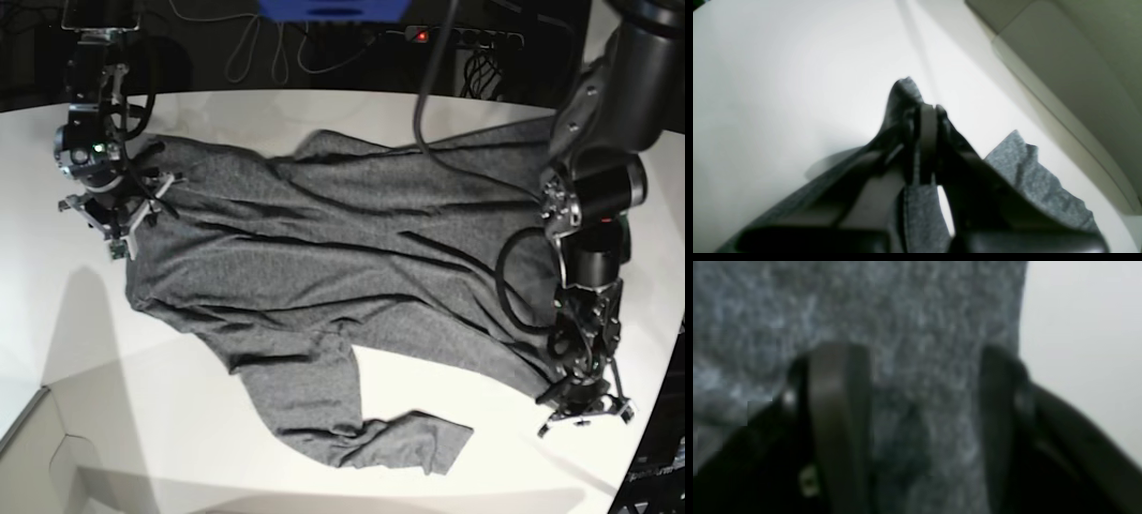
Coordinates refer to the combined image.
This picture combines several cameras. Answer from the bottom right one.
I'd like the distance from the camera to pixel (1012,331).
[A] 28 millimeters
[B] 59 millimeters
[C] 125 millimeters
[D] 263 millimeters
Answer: [C] 125 millimeters
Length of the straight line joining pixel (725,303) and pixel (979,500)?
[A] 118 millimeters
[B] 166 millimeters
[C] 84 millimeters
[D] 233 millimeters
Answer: [C] 84 millimeters
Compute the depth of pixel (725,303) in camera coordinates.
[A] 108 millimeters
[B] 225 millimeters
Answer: [A] 108 millimeters
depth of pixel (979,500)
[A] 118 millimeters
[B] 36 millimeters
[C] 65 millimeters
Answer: [A] 118 millimeters
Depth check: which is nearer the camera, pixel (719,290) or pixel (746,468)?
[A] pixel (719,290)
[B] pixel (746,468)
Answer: [B] pixel (746,468)
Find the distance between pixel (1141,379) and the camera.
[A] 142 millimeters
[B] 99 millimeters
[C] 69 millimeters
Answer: [A] 142 millimeters
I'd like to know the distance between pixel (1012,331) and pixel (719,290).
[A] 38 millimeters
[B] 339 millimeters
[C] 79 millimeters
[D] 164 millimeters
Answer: [C] 79 millimeters
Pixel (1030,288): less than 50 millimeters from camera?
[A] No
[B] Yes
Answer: [A] No
